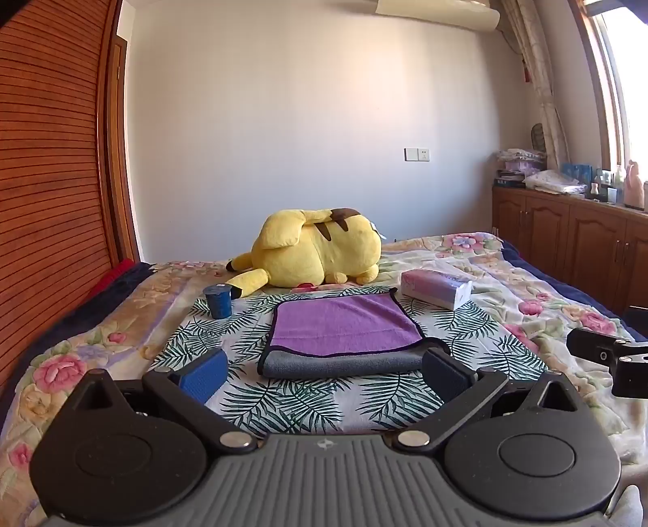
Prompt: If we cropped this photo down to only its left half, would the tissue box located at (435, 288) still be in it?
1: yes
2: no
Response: 2

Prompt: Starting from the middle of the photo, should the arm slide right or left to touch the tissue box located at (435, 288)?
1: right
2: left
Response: 1

